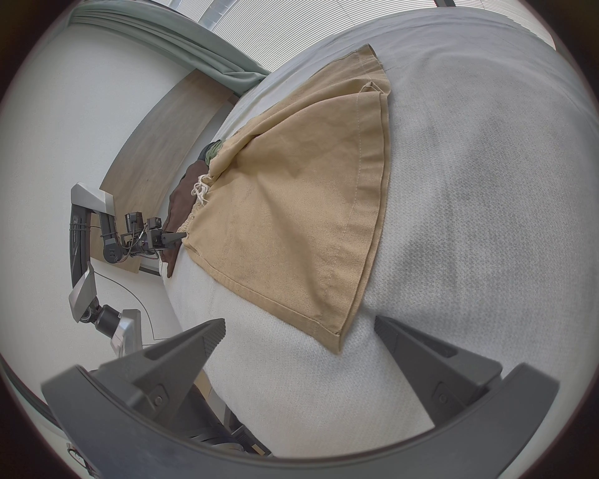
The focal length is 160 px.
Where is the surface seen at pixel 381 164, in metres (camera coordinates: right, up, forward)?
(0.060, 0.055, 0.103)

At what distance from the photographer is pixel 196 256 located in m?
0.270

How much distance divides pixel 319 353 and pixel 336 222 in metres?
0.091

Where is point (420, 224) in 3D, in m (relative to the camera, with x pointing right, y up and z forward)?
(0.069, 0.009, 0.078)

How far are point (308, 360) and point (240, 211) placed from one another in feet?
0.614

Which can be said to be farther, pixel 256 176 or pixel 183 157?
pixel 183 157

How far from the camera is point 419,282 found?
70mm

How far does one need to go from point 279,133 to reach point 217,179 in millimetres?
210

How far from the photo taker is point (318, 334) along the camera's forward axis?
97 mm

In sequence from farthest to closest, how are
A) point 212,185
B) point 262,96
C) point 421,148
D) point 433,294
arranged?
point 262,96
point 212,185
point 421,148
point 433,294

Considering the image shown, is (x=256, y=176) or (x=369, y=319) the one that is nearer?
(x=369, y=319)

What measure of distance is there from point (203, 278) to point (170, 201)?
1.547ft

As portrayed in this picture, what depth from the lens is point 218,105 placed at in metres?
0.926

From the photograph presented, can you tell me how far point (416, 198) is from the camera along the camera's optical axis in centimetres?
8.4

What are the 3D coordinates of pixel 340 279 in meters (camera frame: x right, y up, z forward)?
(0.027, -0.025, 0.100)

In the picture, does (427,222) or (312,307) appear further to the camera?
(312,307)

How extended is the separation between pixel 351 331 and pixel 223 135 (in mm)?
762

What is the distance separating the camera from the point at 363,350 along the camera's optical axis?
0.077 m

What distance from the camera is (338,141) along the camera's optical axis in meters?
0.124

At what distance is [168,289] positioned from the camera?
1.421 feet

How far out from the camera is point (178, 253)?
43.0cm

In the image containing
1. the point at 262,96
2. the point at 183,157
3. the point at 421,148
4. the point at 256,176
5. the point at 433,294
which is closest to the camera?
the point at 433,294
